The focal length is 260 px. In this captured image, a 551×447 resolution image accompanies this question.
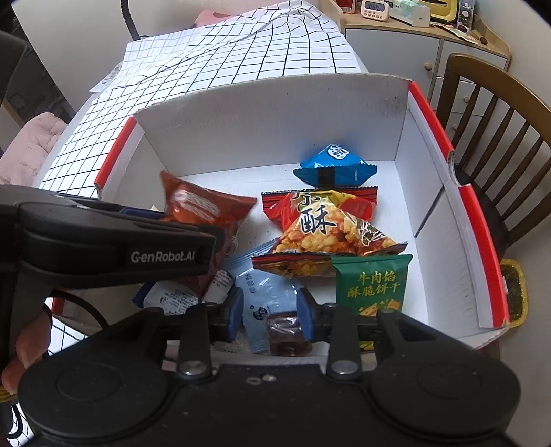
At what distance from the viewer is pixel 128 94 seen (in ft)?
1.662

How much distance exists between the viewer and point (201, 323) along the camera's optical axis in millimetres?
80

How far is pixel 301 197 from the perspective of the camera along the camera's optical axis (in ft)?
0.613

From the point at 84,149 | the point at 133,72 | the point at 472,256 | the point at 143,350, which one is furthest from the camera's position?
the point at 133,72

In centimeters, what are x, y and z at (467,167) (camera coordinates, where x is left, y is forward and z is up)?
(-61.7, 61.0, 21.1)

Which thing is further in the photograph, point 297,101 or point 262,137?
point 262,137

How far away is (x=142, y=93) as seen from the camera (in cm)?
48.7

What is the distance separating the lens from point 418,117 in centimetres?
17.2

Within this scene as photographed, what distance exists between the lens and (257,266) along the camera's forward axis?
0.581ft

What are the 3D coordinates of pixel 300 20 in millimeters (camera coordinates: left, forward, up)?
(-81, 511, 581)

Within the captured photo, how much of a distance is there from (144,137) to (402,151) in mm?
276

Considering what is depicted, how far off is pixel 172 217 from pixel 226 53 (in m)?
0.555

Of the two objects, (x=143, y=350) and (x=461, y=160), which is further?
(x=461, y=160)

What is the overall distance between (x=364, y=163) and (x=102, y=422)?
0.747ft

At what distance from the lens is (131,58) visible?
0.613 metres

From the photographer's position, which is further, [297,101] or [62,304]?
[297,101]

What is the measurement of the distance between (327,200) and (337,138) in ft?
0.370

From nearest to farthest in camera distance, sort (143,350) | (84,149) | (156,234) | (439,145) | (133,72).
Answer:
(143,350) → (156,234) → (439,145) → (84,149) → (133,72)

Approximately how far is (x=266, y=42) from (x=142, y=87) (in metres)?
0.327

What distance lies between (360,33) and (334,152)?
54.2 cm

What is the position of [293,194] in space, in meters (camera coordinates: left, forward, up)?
(-0.018, 0.204, 0.032)

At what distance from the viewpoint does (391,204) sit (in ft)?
0.799

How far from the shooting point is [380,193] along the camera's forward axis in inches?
9.90
